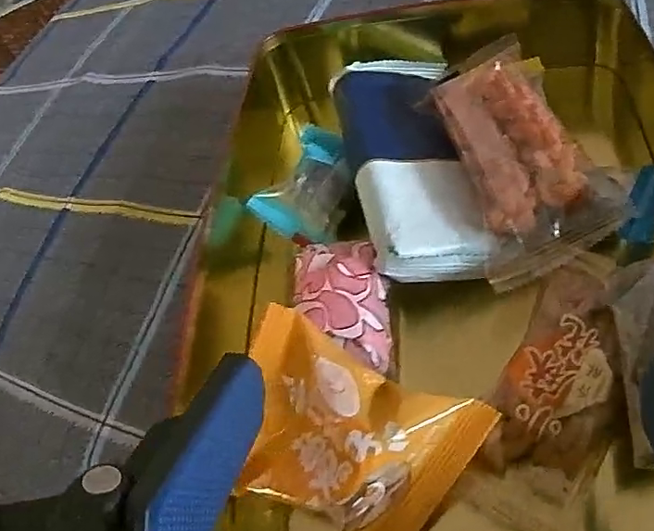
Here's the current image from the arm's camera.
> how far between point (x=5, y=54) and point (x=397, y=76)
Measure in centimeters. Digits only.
204.7
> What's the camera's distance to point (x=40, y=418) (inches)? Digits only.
9.5
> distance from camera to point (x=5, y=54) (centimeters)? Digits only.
174.7
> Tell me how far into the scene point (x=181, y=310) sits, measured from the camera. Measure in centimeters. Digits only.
25.2
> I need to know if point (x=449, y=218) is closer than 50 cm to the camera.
Yep
